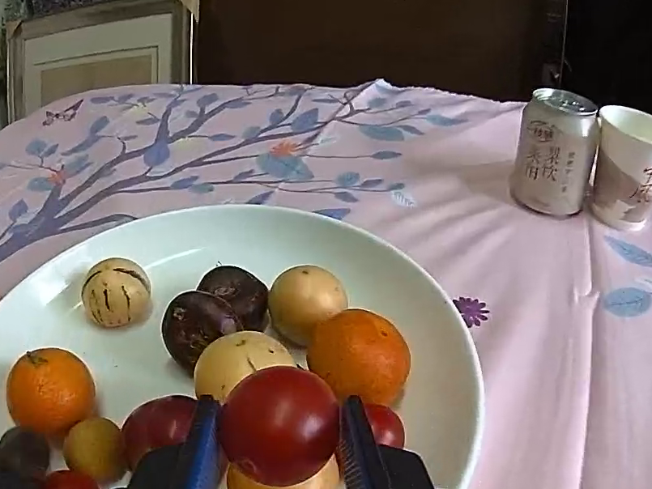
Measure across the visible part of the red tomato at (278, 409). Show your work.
True span: about 2.9 cm
Edge pixels: (278, 367), (278, 485)
Span in the image = 485 - 367 = 118 px
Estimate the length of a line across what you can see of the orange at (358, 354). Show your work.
True span: about 4.5 cm
Edge pixels: (308, 349), (410, 361)
Span in the image = sqrt((410 - 308)^2 + (361 - 349)^2) = 103 px
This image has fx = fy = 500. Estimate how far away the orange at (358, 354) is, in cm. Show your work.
Depth = focal length * true span / span in the image = 500 * 4.5 / 103 = 21.8 cm
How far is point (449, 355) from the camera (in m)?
0.220
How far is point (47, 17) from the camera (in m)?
1.203
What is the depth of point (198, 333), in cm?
23.0
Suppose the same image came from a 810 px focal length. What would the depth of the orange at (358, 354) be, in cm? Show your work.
Depth = focal length * true span / span in the image = 810 * 4.5 / 103 = 35.4 cm
